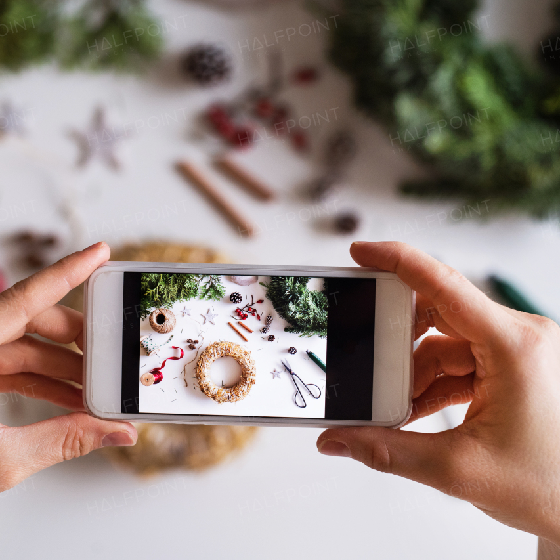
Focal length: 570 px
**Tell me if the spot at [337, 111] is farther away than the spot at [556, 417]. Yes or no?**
yes

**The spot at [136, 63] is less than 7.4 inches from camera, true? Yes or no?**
no

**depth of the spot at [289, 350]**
I'd say 11.0 inches.

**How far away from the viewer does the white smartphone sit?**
It's about 11.0 inches away.

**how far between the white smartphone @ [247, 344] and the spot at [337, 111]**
Somewhere around 7.6 inches.

